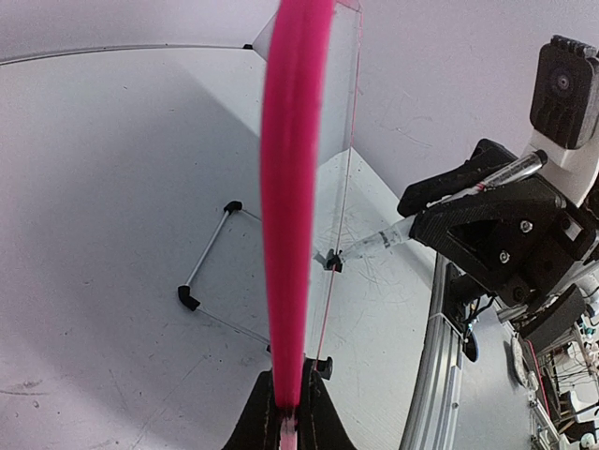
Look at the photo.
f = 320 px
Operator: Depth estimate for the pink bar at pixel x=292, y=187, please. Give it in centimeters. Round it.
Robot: 4 cm.
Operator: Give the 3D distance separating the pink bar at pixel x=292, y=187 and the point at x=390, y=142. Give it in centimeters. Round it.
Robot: 77 cm.
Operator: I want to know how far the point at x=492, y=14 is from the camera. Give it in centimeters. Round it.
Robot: 51 cm.
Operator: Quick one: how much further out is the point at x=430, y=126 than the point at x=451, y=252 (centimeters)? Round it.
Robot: 55 cm.
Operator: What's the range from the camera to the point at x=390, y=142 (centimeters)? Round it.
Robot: 75 cm.
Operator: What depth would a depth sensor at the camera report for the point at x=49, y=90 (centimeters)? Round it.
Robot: 29 cm.
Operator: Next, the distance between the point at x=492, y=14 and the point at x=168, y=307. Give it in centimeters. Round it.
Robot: 81 cm.
